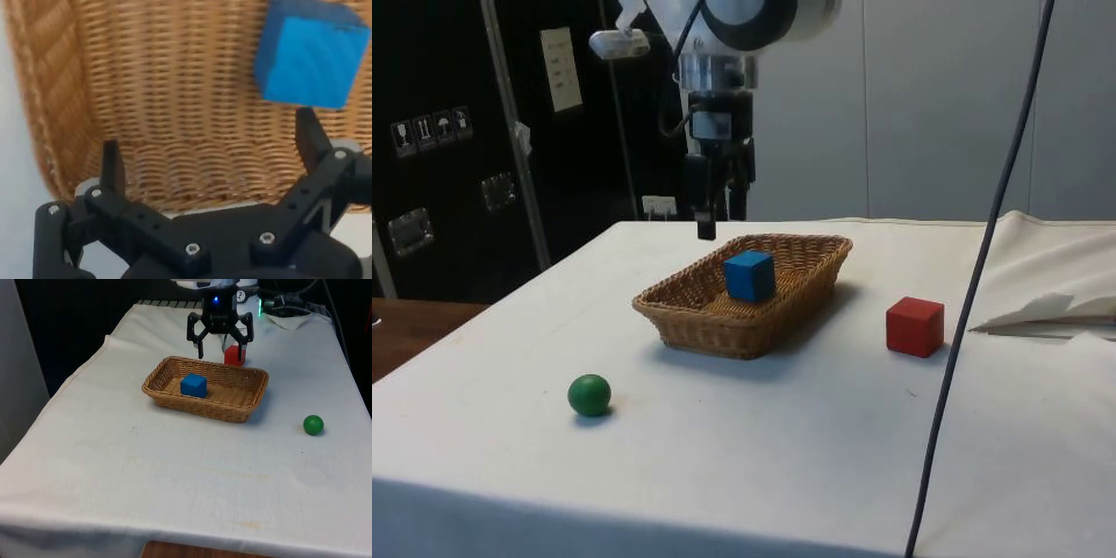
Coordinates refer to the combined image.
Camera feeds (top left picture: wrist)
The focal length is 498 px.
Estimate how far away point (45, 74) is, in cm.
31.1
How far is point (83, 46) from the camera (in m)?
0.34
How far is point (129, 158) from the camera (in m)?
0.39
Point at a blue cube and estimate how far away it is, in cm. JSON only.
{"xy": [311, 57], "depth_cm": 28.2}
